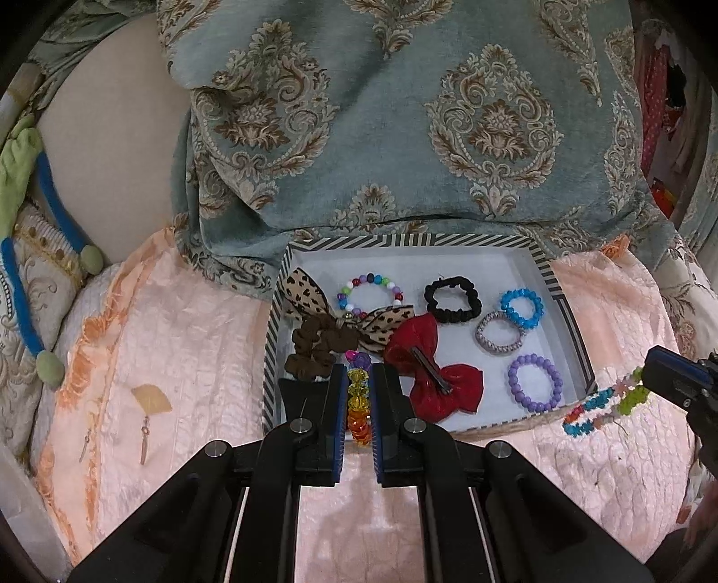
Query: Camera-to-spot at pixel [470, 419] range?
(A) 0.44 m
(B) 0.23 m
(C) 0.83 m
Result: (B) 0.23 m
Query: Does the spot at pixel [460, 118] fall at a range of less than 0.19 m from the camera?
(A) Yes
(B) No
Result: (B) No
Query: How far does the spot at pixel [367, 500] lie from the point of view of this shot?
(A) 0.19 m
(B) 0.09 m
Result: (A) 0.19 m
